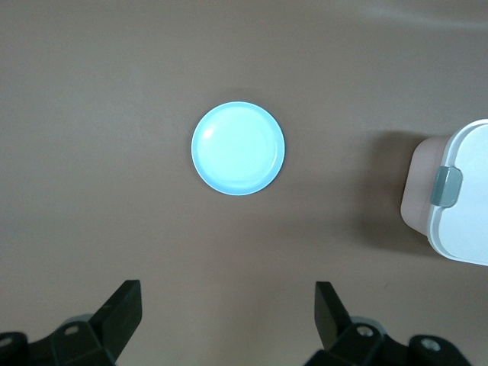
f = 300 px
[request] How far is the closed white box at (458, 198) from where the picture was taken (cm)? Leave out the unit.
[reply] 48.0
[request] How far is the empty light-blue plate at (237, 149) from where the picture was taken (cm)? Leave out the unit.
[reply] 60.2
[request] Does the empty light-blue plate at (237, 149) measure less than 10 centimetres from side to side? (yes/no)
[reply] no
